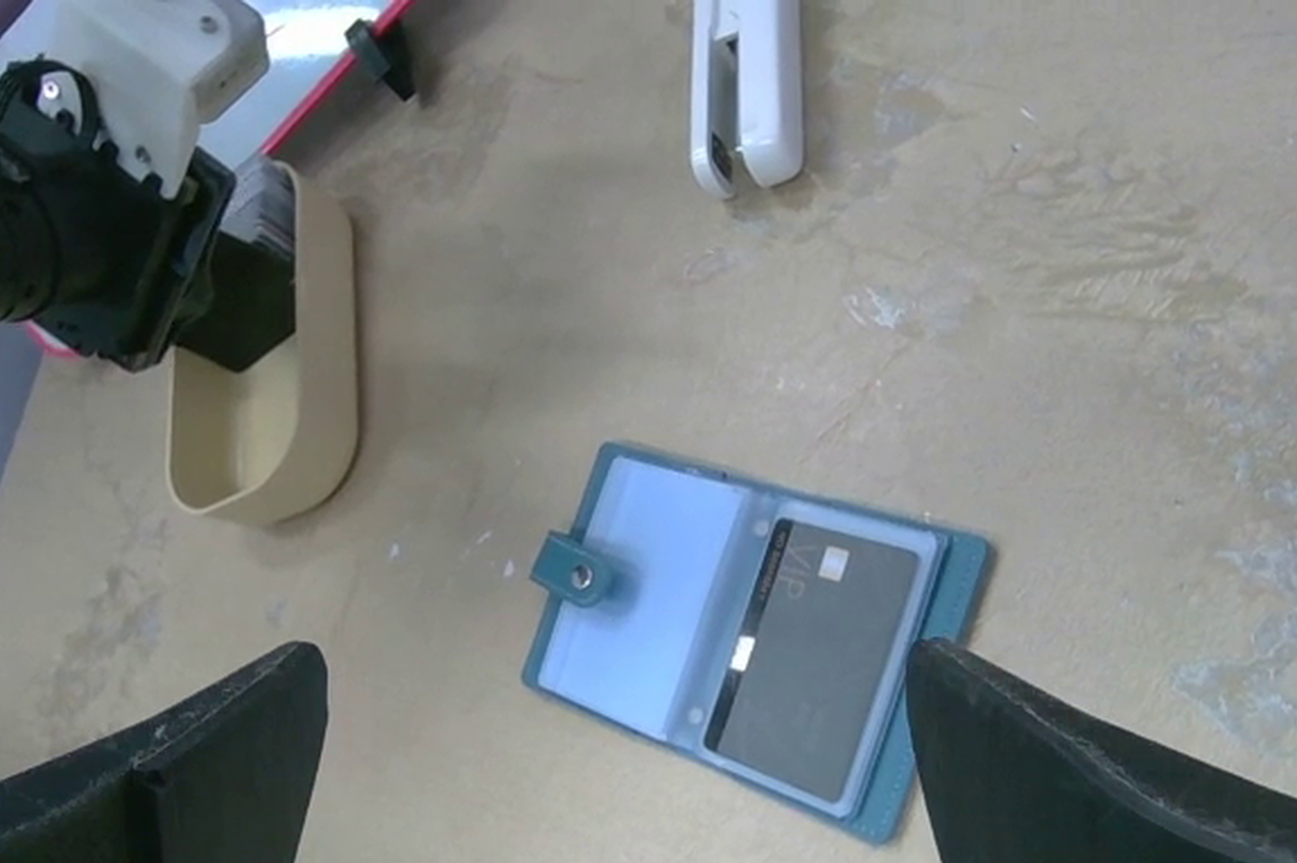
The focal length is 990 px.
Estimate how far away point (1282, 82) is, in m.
0.30
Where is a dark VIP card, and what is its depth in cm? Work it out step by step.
Location: (787, 724)
Opposite edges: (777, 778), (856, 538)
Apparent size = √((856 − 777)² + (778 − 538)²) = 253 px
True size ≈ 8.5 cm
Depth = focal length × true size / apparent size = 990 × 8.5 / 253 = 33.3 cm
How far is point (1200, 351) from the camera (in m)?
0.29
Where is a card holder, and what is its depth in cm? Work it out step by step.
Location: (749, 597)
Opposite edges: (694, 758), (787, 491)
Apparent size = √((787 − 694)² + (758 − 491)²) = 283 px
True size ≈ 10.0 cm
Depth = focal length × true size / apparent size = 990 × 10.0 / 283 = 35.0 cm
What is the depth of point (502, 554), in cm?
42.6
